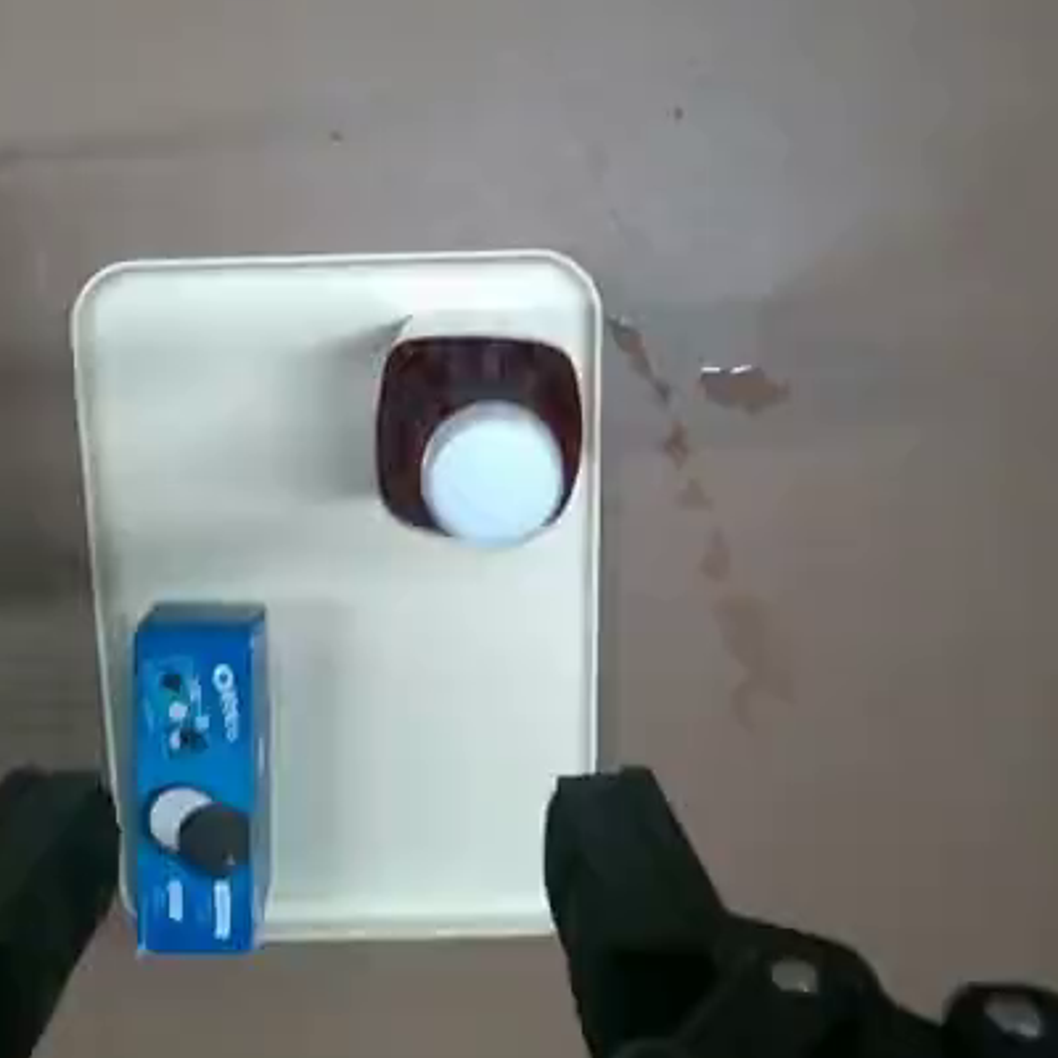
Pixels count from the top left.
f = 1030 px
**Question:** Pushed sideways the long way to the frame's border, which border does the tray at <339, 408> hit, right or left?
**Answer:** right

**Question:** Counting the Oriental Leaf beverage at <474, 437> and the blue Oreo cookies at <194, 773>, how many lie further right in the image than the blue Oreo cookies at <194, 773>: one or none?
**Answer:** one

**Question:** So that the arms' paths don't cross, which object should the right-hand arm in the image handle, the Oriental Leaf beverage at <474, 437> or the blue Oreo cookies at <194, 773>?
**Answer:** the Oriental Leaf beverage

